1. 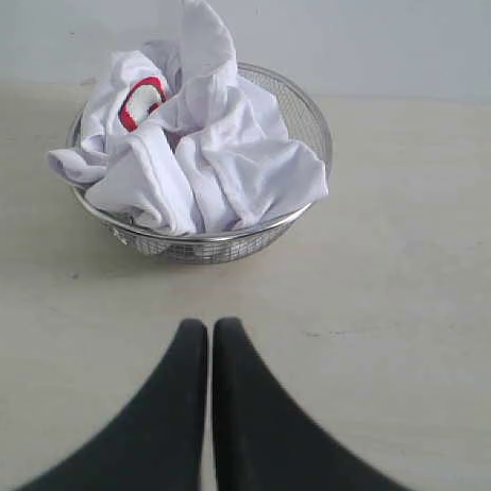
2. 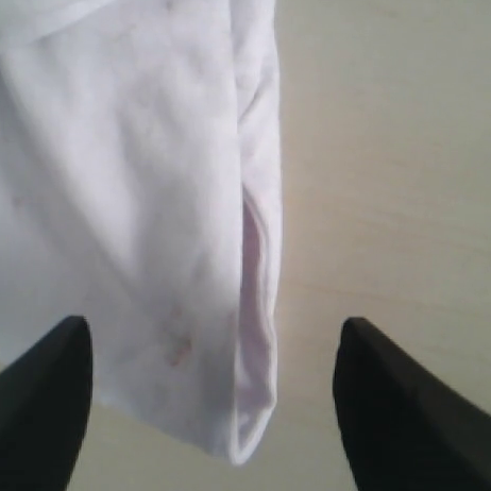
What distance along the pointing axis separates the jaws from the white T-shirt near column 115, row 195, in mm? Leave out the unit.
41
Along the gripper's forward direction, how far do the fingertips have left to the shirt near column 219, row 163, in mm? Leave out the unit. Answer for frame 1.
236
